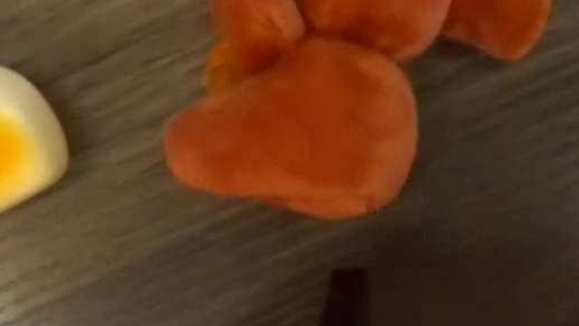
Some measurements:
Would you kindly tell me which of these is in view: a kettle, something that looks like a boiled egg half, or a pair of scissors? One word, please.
Egg
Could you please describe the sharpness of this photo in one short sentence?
The photo is rather soft and blurry.
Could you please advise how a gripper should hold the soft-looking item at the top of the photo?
Gently, with a light squeeze
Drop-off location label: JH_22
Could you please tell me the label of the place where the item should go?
Location JH_22
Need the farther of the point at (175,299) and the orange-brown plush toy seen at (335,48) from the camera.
the point at (175,299)
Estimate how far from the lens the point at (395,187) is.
17 cm
